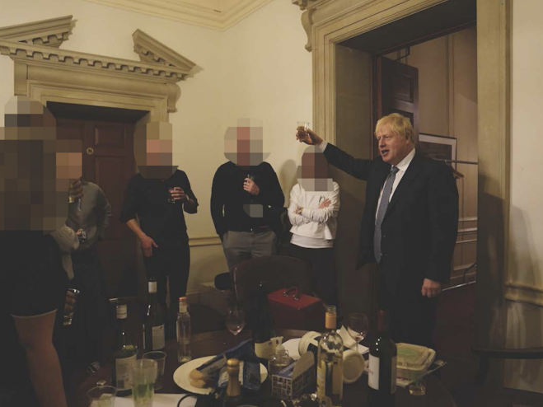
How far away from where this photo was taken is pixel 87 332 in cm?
252

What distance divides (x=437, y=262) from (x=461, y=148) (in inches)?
143

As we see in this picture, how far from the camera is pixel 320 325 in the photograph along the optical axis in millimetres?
2182

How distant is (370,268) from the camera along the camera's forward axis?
335cm

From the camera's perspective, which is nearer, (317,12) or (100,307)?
(100,307)

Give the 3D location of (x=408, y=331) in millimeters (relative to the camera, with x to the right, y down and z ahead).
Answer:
(750, 702, 2252)

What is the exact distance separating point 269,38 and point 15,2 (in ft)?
7.60

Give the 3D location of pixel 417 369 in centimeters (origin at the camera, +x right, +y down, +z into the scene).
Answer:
(44, 50, 123)

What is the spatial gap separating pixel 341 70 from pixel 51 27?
2659 mm

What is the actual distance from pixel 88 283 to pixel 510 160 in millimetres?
2550

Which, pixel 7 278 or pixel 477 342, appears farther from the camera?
pixel 477 342

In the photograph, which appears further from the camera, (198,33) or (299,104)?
(198,33)

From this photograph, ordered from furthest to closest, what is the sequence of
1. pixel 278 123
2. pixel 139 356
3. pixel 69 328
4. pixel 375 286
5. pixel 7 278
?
pixel 278 123 → pixel 375 286 → pixel 69 328 → pixel 139 356 → pixel 7 278

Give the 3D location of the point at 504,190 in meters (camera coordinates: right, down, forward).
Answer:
(1.26, -0.07, 2.22)

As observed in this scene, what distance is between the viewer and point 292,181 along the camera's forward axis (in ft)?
12.5

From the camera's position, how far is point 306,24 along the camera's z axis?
138 inches

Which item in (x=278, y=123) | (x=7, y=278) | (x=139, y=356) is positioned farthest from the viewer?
(x=278, y=123)

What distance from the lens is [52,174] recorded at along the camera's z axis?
1034 mm

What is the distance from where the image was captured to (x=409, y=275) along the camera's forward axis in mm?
2207

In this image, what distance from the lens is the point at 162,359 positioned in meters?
1.35

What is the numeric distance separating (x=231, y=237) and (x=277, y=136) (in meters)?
1.28

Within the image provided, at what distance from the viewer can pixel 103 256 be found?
450cm

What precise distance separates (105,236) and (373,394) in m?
3.96
